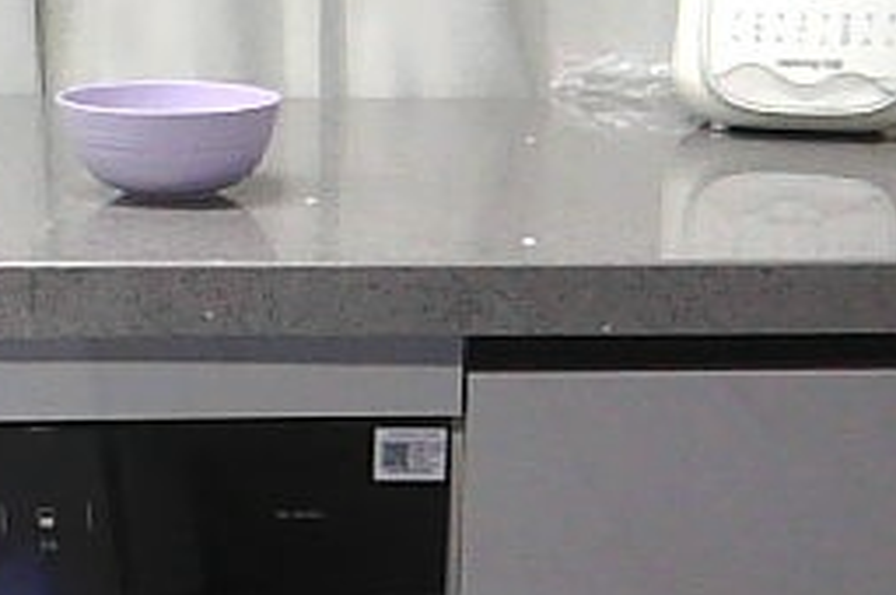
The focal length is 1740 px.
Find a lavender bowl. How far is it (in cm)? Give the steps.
Pixel: (173, 138)
Edge pixels: (75, 140), (267, 140)
Apparent size = 267 - 75 = 192 px
True size ≈ 11.2 cm
Depth = focal length × true size / apparent size = 1740 × 11.2 / 192 = 101.5 cm
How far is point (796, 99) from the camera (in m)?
1.25
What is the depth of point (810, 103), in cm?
125.1
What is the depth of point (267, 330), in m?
0.91
